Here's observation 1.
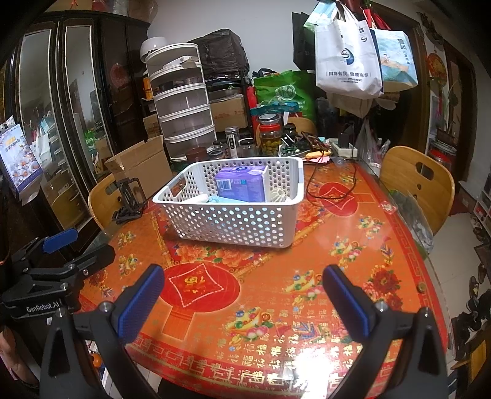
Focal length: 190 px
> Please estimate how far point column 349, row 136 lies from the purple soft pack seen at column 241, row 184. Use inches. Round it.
33 inches
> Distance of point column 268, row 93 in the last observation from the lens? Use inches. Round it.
41 inches
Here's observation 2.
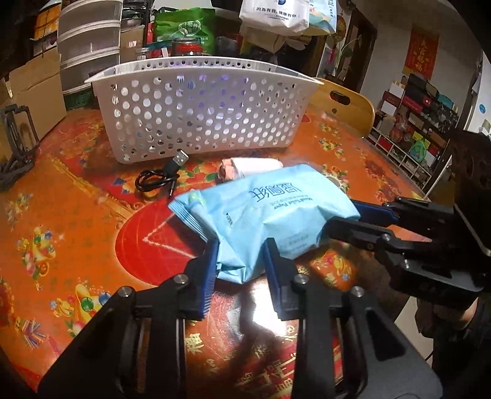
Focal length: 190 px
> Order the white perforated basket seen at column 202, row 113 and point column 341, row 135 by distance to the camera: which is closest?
The white perforated basket seen at column 202, row 113
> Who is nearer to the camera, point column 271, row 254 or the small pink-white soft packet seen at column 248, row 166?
Point column 271, row 254
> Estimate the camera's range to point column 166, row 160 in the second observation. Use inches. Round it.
9 inches
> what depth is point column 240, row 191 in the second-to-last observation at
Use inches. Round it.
17 inches
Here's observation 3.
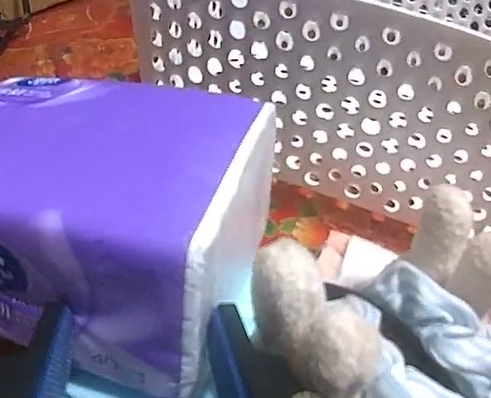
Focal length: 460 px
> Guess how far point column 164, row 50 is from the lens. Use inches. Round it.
9 inches
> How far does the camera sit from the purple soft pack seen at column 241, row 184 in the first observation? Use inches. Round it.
17 inches
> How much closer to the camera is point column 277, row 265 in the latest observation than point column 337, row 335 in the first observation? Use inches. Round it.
3 inches
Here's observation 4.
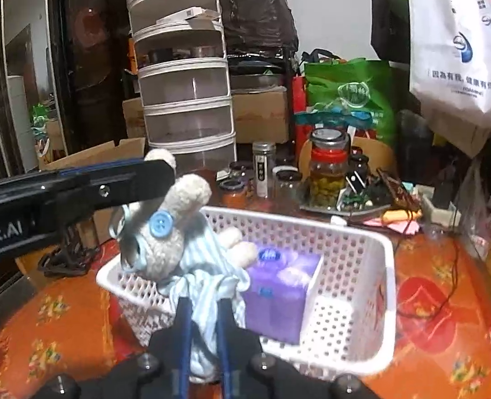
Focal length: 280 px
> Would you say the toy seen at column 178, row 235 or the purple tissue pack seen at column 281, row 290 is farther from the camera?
The purple tissue pack
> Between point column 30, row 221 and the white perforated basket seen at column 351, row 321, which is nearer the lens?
Point column 30, row 221
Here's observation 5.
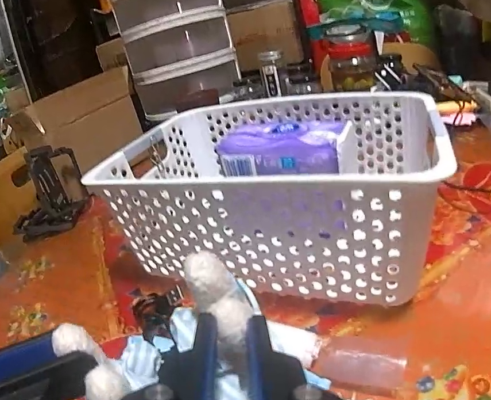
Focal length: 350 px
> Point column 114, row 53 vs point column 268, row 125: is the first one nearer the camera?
No
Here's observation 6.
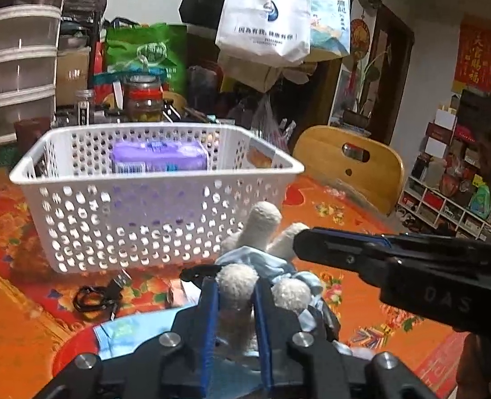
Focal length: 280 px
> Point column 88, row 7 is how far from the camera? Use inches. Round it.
30 inches
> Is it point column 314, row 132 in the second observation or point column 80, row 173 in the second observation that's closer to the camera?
Point column 80, row 173 in the second observation
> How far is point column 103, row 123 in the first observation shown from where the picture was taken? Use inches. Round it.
31 inches
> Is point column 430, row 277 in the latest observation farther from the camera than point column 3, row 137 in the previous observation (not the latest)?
No
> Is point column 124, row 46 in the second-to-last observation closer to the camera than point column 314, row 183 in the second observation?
No
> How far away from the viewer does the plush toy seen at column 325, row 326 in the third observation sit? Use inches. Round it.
4 inches
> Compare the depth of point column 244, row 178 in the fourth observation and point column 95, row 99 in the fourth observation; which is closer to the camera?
Point column 244, row 178 in the fourth observation
